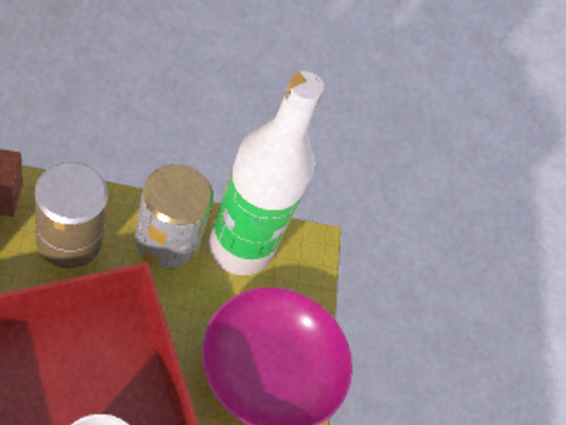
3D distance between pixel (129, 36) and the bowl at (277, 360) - 49 inches
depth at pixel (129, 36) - 79 inches
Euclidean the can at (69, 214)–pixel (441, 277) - 45 inches
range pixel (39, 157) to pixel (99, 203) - 38 inches
